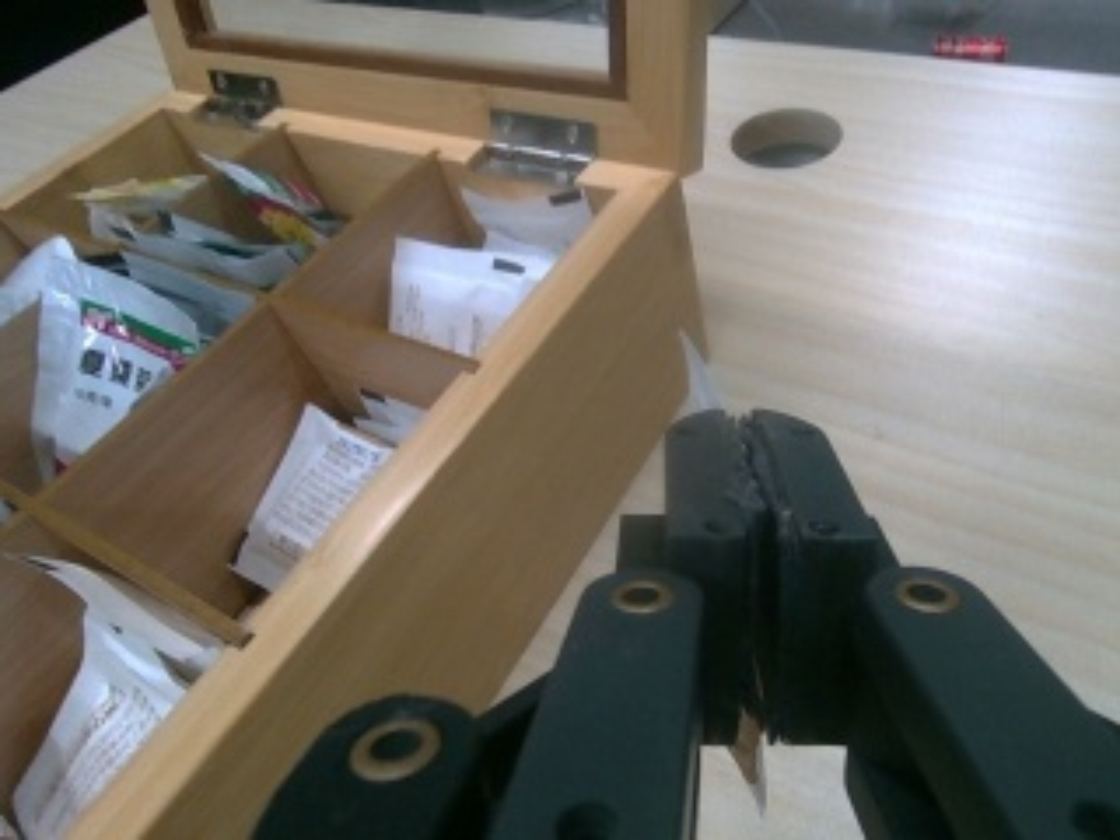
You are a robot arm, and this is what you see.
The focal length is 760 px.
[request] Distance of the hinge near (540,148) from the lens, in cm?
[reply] 22.3 cm
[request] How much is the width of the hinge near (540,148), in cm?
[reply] 1.7 cm
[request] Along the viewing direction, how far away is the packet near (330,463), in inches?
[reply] 8.1 in
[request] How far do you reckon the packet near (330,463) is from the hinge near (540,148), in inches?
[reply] 4.2 in
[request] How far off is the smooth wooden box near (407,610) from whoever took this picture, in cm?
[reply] 15.7 cm
